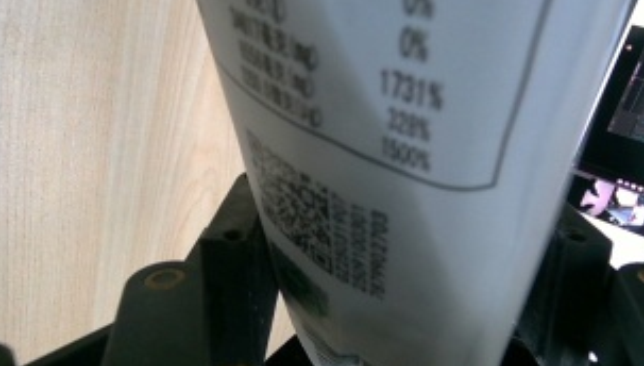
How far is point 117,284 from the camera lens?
237 millimetres

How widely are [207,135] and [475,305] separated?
8.27 inches

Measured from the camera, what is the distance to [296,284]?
0.08 metres

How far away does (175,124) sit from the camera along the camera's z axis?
228mm

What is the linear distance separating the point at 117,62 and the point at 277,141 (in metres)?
0.15

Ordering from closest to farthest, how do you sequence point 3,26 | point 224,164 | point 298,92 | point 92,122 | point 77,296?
1. point 298,92
2. point 3,26
3. point 92,122
4. point 77,296
5. point 224,164

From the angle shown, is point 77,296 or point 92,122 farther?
point 77,296

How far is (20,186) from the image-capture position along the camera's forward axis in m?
0.17

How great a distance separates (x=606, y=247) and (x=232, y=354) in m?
0.07

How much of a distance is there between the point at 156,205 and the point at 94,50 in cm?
8.7

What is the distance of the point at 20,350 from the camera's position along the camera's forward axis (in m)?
0.20

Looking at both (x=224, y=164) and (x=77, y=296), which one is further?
(x=224, y=164)

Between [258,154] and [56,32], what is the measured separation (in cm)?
13.4

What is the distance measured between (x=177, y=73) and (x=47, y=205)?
0.258 feet

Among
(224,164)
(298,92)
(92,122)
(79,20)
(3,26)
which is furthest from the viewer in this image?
(224,164)

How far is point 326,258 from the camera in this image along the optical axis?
2.78 inches

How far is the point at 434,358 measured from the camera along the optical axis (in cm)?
7.3

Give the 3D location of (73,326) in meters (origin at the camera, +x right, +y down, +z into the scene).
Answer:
(-0.116, 0.067, 0.222)

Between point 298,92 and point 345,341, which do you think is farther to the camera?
point 345,341

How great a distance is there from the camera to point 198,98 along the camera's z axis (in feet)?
0.77

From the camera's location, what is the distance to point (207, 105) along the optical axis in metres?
0.24

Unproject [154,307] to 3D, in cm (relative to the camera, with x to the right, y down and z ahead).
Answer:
(-2.3, 1.7, 6.4)

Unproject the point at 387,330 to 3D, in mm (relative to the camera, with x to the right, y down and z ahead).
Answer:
(11, 24, 74)
